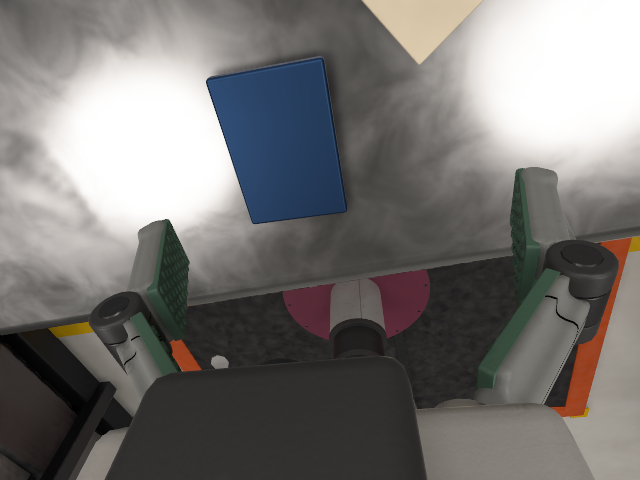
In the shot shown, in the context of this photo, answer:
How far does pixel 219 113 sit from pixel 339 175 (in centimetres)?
10.7

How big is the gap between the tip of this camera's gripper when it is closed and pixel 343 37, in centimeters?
17.6

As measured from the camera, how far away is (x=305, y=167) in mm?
315

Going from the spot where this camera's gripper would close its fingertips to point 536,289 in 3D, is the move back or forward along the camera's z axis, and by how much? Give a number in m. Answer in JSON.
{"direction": "back", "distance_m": 0.067}

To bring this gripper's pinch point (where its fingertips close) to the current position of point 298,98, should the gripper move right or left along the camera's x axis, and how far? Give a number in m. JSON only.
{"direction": "left", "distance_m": 0.023}

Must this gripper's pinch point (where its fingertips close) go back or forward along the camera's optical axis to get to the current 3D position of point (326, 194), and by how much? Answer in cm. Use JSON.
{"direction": "forward", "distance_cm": 17.1}

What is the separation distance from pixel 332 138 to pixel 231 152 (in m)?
0.084

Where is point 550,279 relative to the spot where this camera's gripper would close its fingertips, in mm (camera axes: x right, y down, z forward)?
(50, 18, -65)

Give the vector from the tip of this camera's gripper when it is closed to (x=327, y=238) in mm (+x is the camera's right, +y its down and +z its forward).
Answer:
(1, 7, 212)

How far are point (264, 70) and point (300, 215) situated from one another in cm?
12.4

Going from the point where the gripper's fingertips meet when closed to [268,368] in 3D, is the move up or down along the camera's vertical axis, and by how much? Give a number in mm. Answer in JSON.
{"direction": "down", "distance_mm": 24}

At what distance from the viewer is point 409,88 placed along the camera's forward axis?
0.942ft

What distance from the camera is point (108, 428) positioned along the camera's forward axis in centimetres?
203.5

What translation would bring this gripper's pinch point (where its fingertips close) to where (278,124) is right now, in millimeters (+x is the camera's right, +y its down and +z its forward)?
(-39, -82, 137)

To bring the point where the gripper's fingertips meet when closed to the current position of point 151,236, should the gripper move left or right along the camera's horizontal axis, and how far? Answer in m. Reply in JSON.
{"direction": "left", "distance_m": 0.073}

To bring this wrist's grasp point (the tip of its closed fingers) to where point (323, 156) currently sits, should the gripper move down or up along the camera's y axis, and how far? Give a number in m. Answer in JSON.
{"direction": "up", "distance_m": 0.060}

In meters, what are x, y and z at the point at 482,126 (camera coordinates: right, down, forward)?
(0.130, -0.091, 0.301)

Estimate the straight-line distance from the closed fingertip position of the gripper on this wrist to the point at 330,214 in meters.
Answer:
0.185

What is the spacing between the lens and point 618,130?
0.299 metres

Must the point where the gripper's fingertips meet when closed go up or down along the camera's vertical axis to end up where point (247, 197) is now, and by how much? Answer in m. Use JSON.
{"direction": "up", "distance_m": 0.029}
